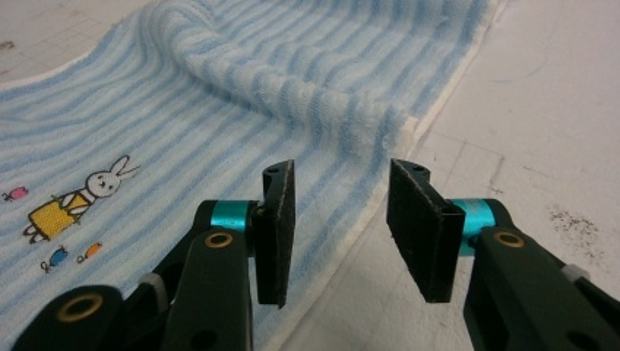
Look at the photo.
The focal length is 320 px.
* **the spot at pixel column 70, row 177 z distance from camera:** 18 centimeters
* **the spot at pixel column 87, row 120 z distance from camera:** 21 centimeters
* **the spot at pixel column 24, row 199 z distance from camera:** 17 centimeters
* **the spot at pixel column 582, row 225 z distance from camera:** 14 centimeters
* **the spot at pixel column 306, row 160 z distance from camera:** 17 centimeters
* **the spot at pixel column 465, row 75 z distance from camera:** 21 centimeters
